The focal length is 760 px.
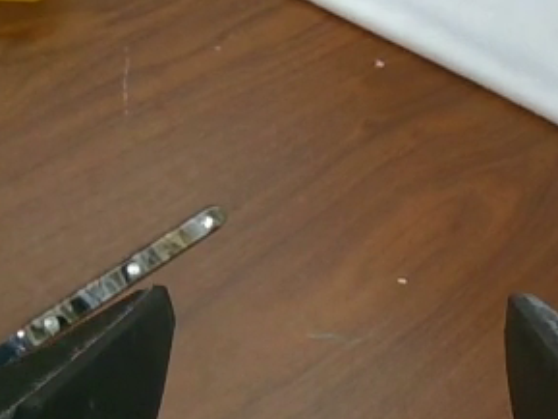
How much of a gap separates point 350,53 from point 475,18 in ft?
0.347

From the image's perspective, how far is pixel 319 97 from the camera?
0.459m

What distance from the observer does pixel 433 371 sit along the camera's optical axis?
440mm

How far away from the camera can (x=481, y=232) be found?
472 mm

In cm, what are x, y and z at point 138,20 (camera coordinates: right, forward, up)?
(-7.9, 43.6, 10.7)

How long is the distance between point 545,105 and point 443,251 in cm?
14.2

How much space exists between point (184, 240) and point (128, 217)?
3.1 cm

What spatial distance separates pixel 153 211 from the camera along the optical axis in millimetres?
412

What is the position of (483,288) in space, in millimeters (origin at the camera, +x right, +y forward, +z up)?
(129, 464, -50)

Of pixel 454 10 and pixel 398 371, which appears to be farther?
pixel 454 10

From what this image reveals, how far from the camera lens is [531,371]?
0.401 feet

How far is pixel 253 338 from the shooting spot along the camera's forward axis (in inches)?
16.22

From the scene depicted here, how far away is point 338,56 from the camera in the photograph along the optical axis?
47.1 centimetres

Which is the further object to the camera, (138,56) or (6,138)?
(138,56)

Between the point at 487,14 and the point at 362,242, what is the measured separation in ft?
0.653

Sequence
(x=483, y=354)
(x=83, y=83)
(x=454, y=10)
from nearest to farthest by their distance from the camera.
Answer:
(x=83, y=83)
(x=483, y=354)
(x=454, y=10)

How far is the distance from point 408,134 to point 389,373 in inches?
5.88

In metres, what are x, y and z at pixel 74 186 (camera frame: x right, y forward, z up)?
(-0.104, 0.403, 0.012)

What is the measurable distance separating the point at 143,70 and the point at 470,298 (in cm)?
23.6

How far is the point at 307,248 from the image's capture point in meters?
0.434

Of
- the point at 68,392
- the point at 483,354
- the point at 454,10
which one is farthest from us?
the point at 454,10

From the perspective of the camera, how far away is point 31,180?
0.398 metres
